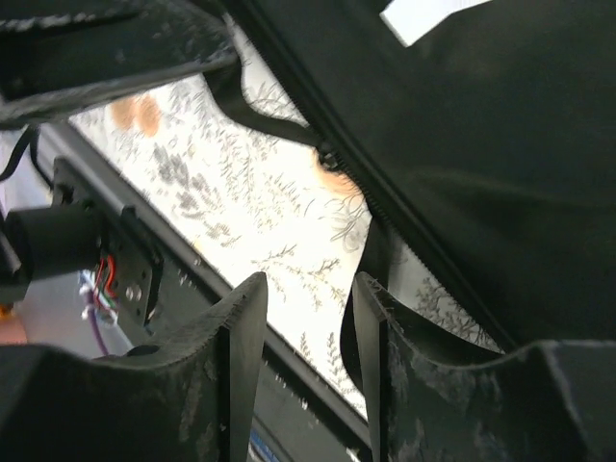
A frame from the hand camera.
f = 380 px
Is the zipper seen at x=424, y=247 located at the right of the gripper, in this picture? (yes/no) yes
